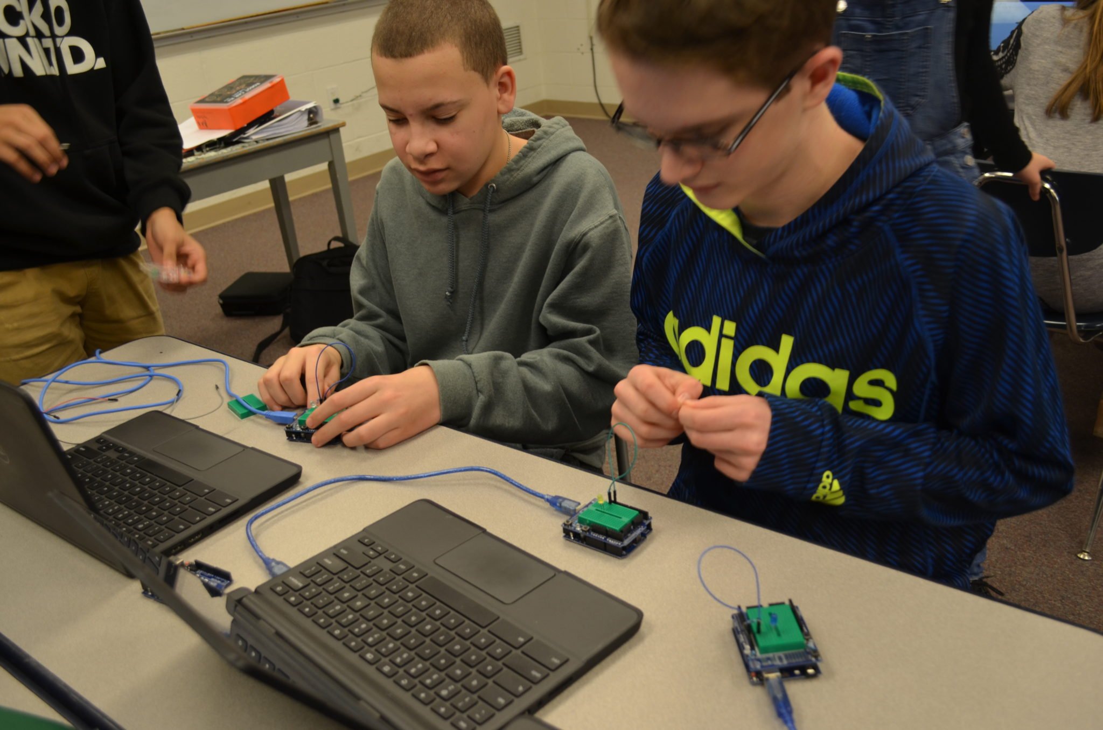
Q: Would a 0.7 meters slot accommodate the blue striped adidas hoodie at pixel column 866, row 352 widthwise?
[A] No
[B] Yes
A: B
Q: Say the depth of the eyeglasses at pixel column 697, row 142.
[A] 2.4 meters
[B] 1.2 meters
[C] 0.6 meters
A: B
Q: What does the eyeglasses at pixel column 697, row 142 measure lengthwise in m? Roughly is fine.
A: 0.2 meters
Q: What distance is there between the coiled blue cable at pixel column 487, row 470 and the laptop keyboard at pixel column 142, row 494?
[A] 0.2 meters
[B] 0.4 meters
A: B
